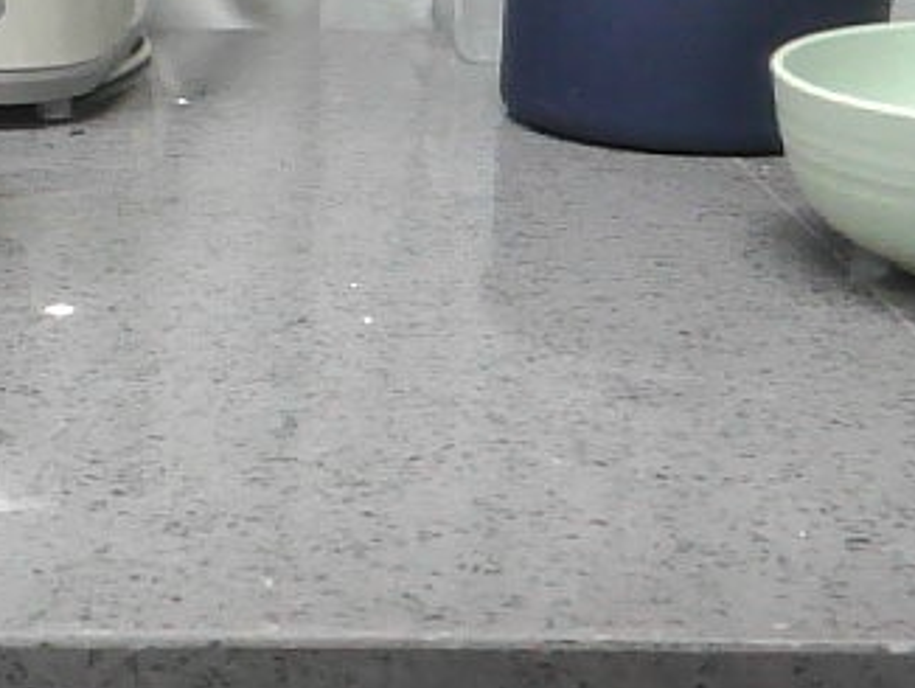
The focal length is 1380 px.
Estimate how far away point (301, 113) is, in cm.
89.2
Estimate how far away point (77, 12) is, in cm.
57.7
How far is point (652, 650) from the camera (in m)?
0.24
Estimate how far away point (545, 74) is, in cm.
56.3
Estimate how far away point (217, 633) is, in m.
0.24
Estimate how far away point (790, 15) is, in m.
0.53
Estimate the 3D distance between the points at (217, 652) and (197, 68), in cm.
72.5
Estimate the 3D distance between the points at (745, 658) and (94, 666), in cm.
11.5
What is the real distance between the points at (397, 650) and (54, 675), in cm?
6.1
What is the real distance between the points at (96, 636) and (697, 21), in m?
0.38
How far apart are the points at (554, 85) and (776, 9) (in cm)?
8.9
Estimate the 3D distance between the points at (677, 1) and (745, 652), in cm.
34.7
